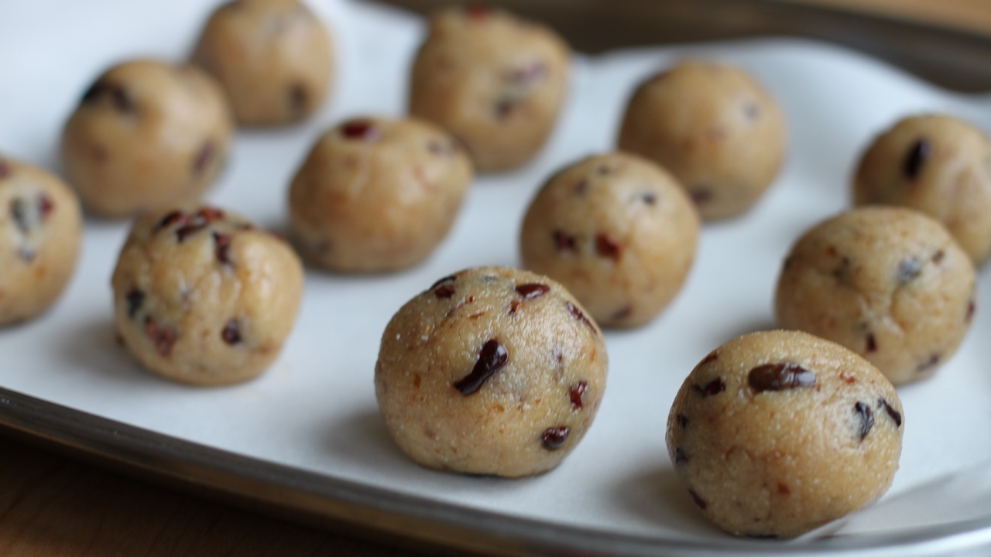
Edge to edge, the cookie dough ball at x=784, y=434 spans 1.4 in.
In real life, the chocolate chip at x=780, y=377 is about 0.4 in long.
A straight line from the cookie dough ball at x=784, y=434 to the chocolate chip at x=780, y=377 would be 0.4 in long.
